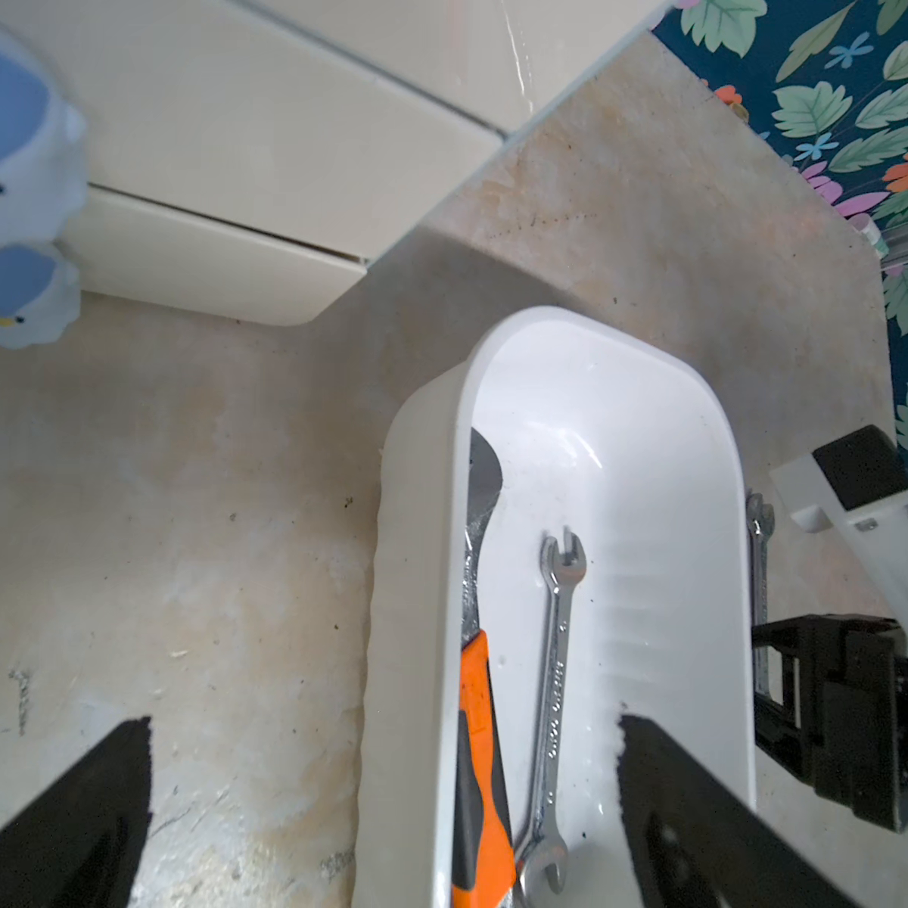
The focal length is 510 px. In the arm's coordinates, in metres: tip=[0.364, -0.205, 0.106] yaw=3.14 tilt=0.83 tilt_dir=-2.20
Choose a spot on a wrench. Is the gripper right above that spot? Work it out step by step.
Wrench: at (542, 853)
Spot straight below the gripper: (254, 660)
Error right in the image ≈ 0.123 m
Error up in the image ≈ -0.085 m
Image right, in the arm's axes = (cos(yaw), sin(yaw)) = (cos(3.14), sin(3.14)) = (-1.000, 0.002)
Image up, in the arm's axes = (-sin(yaw), cos(yaw)) = (-0.002, -1.000)
Move = error right × image right + error up × image up = 0.123 × (-1.000, 0.002) + (-0.085) × (-0.002, -1.000) = (-0.123, 0.085) m
Goal = tip + move = (0.364, -0.205) + (-0.123, 0.085) = (0.241, -0.120) m
Distance to move = √((-0.123)² + 0.085²) = 0.150 m
Lined up (within 0.02 m)? 0.150 ≥ 0.02, so no
